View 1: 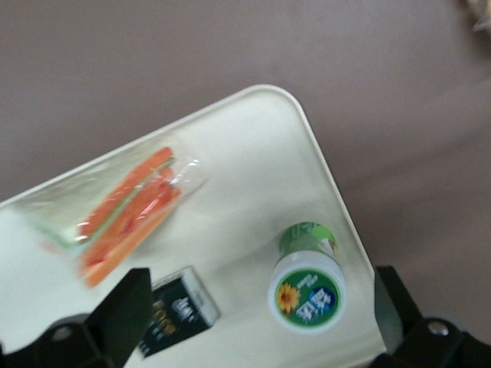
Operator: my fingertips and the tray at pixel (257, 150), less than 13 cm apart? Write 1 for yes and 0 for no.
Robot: 0
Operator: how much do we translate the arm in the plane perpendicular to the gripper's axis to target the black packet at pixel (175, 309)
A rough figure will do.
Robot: left: 9 cm, then down: 12 cm
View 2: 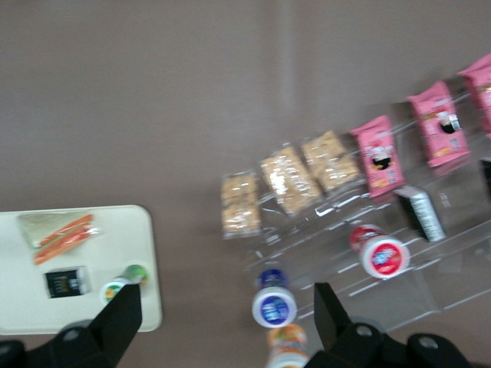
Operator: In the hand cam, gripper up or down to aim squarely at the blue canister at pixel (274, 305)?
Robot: down
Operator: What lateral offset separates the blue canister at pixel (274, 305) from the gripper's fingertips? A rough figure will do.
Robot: right: 4 cm
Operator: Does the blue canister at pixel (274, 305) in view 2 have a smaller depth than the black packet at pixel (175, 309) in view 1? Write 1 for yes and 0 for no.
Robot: 0
